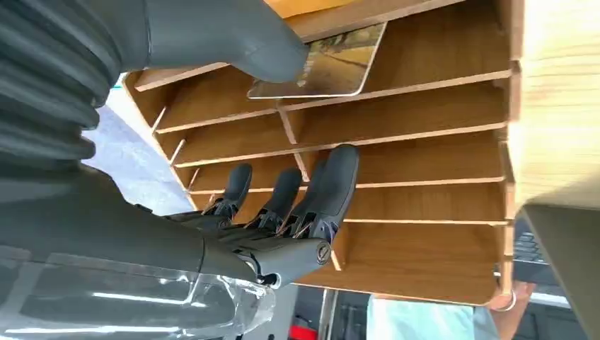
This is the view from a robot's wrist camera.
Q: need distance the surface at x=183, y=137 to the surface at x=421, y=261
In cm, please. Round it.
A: 19 cm
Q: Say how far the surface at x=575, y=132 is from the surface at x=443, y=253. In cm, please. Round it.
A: 14 cm
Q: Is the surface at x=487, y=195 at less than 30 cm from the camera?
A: yes
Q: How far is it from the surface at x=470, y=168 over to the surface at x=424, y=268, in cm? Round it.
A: 9 cm
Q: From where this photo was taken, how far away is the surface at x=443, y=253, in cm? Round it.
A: 22 cm
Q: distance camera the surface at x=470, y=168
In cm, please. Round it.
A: 16 cm
